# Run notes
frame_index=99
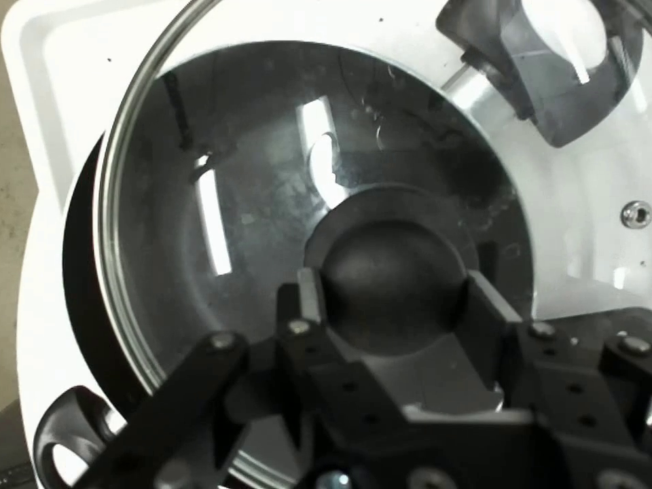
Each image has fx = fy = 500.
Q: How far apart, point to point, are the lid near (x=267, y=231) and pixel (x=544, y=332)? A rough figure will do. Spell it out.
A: one hundred twenty-five millimetres
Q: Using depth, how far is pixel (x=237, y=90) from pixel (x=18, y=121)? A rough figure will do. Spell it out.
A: one thousand one hundred sixty-nine millimetres
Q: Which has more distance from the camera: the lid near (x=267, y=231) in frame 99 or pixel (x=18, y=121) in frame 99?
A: pixel (x=18, y=121) in frame 99
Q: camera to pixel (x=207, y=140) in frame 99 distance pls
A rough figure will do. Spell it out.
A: two hundred twenty-one millimetres
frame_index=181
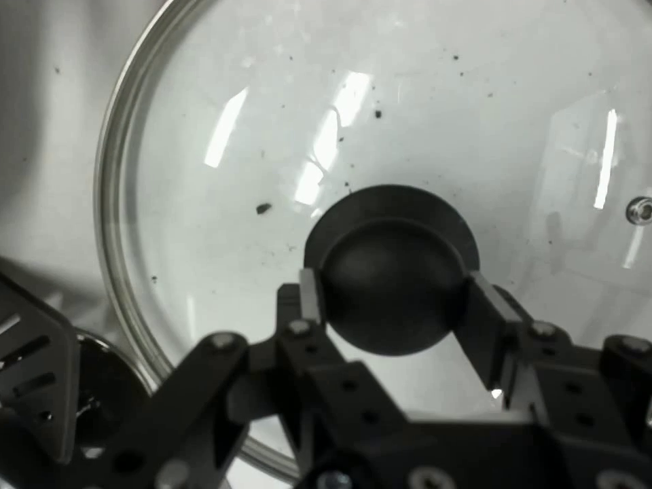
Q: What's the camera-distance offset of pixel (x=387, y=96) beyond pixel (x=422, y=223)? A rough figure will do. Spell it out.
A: twenty-eight millimetres
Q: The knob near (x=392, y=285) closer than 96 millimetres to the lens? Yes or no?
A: no
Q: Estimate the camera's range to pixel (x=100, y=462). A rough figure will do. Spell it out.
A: eighty-one millimetres
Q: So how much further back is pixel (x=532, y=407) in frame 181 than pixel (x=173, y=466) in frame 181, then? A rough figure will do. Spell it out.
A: twenty-four millimetres
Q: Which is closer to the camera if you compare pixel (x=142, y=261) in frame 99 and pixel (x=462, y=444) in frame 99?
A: pixel (x=462, y=444) in frame 99
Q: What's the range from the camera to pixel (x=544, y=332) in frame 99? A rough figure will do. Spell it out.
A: one hundred twenty-nine millimetres
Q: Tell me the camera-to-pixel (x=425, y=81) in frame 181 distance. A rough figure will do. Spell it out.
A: one hundred ninety-six millimetres
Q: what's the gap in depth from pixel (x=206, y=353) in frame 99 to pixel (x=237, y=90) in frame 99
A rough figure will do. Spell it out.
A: one hundred three millimetres
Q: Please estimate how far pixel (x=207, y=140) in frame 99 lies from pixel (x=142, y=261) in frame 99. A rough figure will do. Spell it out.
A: sixty-six millimetres
